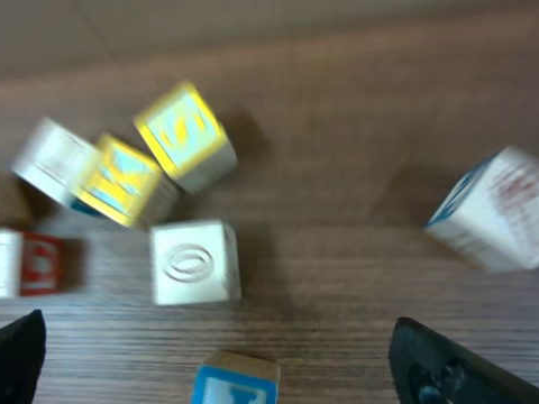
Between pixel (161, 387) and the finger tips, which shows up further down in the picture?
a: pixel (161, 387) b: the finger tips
a
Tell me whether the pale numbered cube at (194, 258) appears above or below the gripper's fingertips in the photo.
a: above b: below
a
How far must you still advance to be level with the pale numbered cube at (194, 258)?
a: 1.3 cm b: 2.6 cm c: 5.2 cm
c
